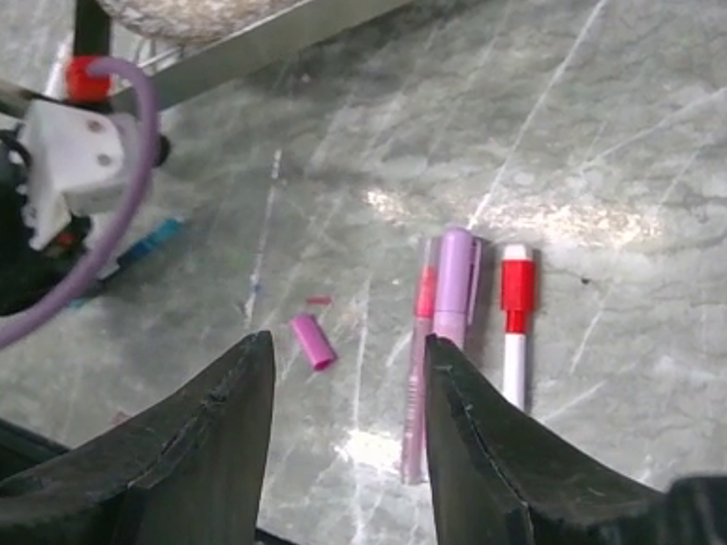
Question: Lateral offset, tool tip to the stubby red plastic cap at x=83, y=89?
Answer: 135 millimetres to the left

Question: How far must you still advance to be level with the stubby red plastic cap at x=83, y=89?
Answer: 208 millimetres

